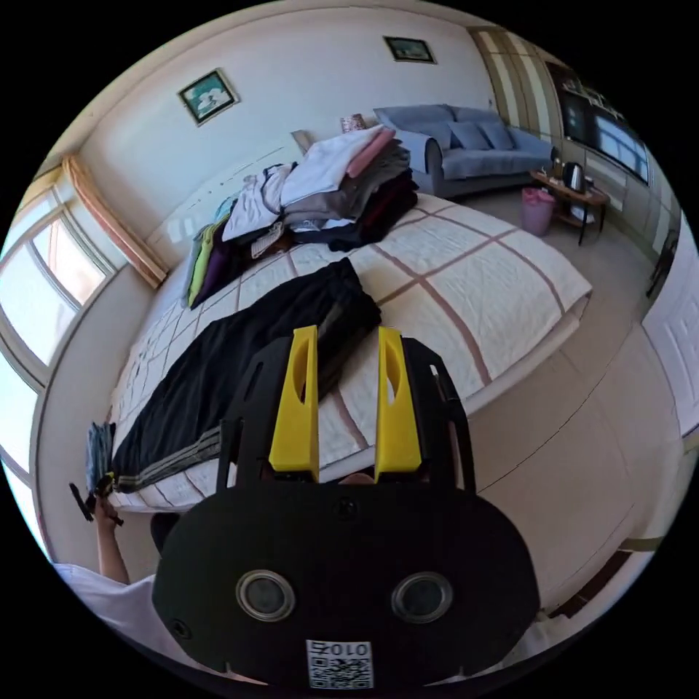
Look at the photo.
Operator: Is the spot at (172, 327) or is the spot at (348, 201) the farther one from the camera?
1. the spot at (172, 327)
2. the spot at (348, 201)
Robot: 1
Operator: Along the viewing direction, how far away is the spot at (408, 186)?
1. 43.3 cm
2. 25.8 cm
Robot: 1
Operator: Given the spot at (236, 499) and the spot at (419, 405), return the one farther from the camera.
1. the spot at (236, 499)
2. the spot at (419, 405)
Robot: 2
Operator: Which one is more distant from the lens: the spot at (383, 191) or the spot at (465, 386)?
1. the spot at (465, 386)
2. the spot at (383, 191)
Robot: 2
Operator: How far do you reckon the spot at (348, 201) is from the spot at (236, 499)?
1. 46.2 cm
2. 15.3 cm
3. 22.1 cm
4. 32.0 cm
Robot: 1
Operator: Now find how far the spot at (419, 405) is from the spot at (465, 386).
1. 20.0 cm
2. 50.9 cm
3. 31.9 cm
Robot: 1
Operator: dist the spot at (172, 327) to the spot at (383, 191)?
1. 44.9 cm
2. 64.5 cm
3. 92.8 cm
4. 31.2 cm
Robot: 3
